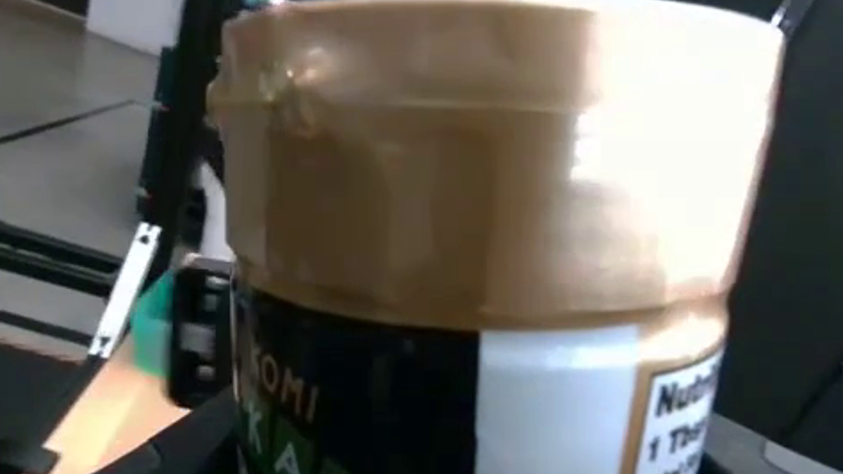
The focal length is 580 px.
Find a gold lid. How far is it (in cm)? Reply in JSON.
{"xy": [492, 141], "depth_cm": 5.1}
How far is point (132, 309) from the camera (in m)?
0.61
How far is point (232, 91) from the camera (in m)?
0.06
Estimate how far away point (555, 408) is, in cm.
5.6
